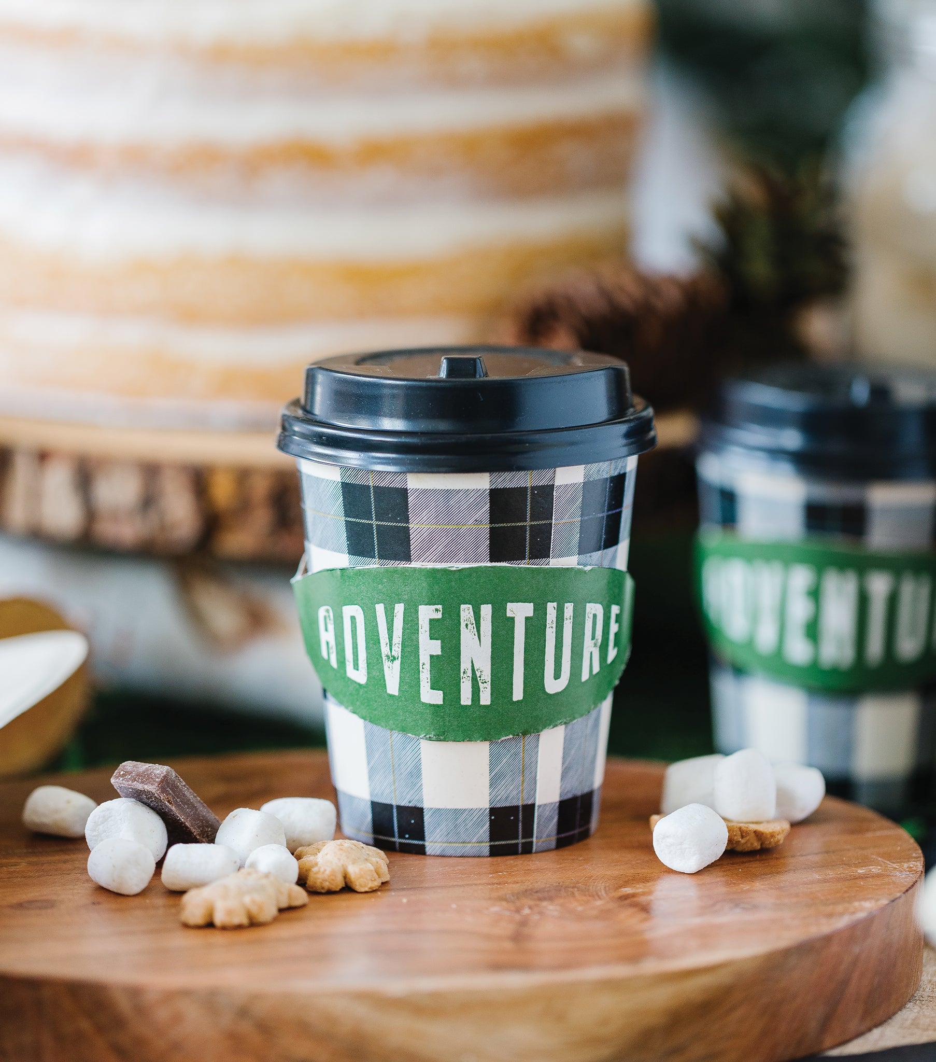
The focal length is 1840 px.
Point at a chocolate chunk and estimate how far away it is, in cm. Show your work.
Pixel: (168, 801)
Edge pixels: (120, 765), (213, 837)
Apparent size = sqrt((213 - 120)^2 + (837 - 765)^2) = 118 px
True size ≈ 2.7 cm
Depth = focal length * true size / apparent size = 1840 * 2.7 / 118 = 42.1 cm
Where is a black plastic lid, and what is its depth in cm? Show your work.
Pixel: (468, 410)
Edge pixels: (283, 413), (650, 410)
Apparent size = sqrt((650 - 283)^2 + (413 - 410)^2) = 367 px
True size ≈ 8.2 cm
Depth = focal length * true size / apparent size = 1840 * 8.2 / 367 = 41.1 cm
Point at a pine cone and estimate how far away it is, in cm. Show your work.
Pixel: (633, 326)
Edge pixels: (518, 305), (720, 343)
Apparent size = sqrt((720 - 518)^2 + (343 - 305)^2) = 206 px
True size ≈ 7.3 cm
Depth = focal length * true size / apparent size = 1840 * 7.3 / 206 = 65.2 cm
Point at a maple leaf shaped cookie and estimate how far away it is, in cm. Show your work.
Pixel: (240, 900)
Edge pixels: (182, 909), (305, 892)
Apparent size = sqrt((305 - 182)^2 + (909 - 892)^2) = 124 px
True size ≈ 2.6 cm
Depth = focal length * true size / apparent size = 1840 * 2.6 / 124 = 38.6 cm
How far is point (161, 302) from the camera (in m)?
0.619
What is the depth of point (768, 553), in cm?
54.1
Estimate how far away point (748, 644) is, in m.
0.552
